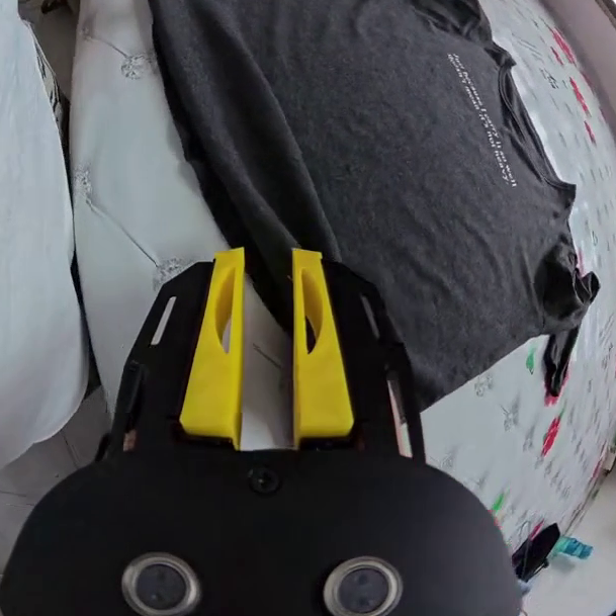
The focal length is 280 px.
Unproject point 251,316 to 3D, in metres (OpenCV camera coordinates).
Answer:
(-0.037, 0.006, 0.186)

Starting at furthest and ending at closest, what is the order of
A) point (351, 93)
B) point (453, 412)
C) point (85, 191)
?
1. point (453, 412)
2. point (351, 93)
3. point (85, 191)

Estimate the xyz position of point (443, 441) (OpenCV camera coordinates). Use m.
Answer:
(0.143, 0.139, 0.267)

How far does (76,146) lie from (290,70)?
18.6cm

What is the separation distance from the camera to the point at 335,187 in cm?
20.1

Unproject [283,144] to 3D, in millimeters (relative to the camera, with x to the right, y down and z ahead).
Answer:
(-14, -113, 175)

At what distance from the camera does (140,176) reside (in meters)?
0.153

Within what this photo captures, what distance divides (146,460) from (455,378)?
0.270m

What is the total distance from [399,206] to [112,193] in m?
0.219

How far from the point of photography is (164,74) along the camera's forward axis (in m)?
0.149

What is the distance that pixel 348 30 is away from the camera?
0.202 m

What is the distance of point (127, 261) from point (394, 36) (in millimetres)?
361

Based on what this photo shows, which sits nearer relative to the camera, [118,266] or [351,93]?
[118,266]

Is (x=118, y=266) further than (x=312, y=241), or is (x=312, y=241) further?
(x=312, y=241)

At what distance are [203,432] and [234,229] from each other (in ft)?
0.475

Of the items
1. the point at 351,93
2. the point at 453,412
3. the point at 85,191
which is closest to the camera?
the point at 85,191

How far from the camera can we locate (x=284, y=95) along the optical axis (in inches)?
7.24

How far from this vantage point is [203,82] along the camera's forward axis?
155mm

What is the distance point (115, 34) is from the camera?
0.421ft

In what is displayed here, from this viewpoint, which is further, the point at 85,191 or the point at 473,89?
the point at 473,89

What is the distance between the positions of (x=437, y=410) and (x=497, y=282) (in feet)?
0.464

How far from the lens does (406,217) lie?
0.736ft

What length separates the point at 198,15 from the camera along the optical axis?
0.146m
